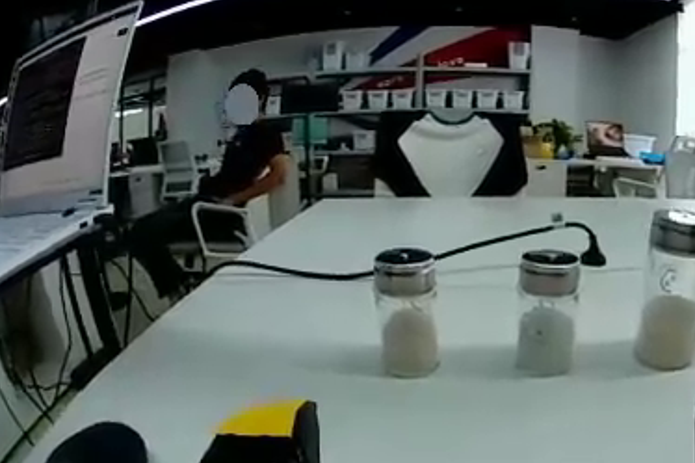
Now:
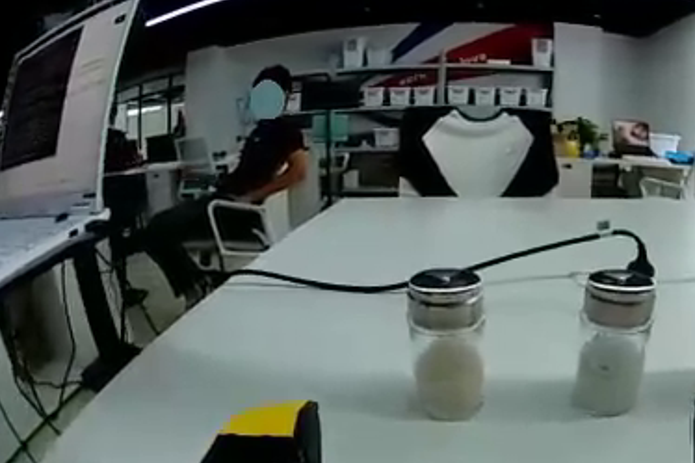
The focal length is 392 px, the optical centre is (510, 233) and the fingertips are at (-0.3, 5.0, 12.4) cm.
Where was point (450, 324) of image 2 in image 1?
[409, 291]
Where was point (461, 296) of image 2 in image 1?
[417, 268]
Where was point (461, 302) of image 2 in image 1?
[417, 272]
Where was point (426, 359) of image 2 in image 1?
[390, 328]
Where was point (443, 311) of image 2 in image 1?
[402, 280]
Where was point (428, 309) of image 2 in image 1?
[390, 279]
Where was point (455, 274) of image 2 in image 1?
[413, 253]
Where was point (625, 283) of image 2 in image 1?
[557, 261]
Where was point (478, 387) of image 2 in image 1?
[434, 349]
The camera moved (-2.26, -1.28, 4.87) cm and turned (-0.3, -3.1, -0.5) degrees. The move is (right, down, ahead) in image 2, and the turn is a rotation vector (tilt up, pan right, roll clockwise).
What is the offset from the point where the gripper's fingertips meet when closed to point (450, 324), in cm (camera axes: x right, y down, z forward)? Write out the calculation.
In image 1: (409, 291)
Lens distortion: small
Corrected for the turn = (409, 291) rotated by (0.3, 3.1, 0.5) degrees = (431, 287)
Disparity in y = 287 - 324 = -37 px
Pixels from centre = 287 - 233 = 54 px
Depth = (focal length × move down - pixels from centre × move ahead) / disparity = (392 × (-1.28) - 54 × 4.87) / (-37) = (-501.76 - 262.98) / (-37) = -764.74 / (-37) = 20.7 cm
Right of the camera = (x - centre x) × depth / focal length = (450 - 510) × 20.7 / 392 = -3.2 cm
Down from the camera = (y - centre y) × depth / focal length = (324 - 233) × 20.7 / 392 = 4.8 cm
From the fingertips = (right, down, depth) - fingertips = (-3.2, 4.8, 20.7) - (-0.3, 5.0, 12.4) = (-2.9, -0.2, 8.3) cm
Would the fingertips close on that exact spot? no
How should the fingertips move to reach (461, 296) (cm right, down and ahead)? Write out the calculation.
In image 1: (417, 268)
Lens distortion: small
Corrected for the turn = (417, 268) rotated by (0.3, 3.1, 0.5) degrees = (439, 265)
Disparity in y = 265 - 296 = -31 px
Pixels from centre = 265 - 233 = 32 px
Depth = (focal length × move down - pixels from centre × move ahead) / disparity = (392 × (-1.28) - 32 × 4.87) / (-31) = (-501.76 - 155.84) / (-31) = -657.6 / (-31) = 21.2 cm
Right of the camera = (x - centre x) × depth / focal length = (461 - 510) × 21.2 / 392 = -2.6 cm
Down from the camera = (y - centre y) × depth / focal length = (296 - 233) × 21.2 / 392 = 3.4 cm
From the fingertips = (right, down, depth) - fingertips = (-2.6, 3.4, 21.2) - (-0.3, 5.0, 12.4) = (-2.3, -1.6, 8.8) cm
Would the fingertips close on that exact spot? no
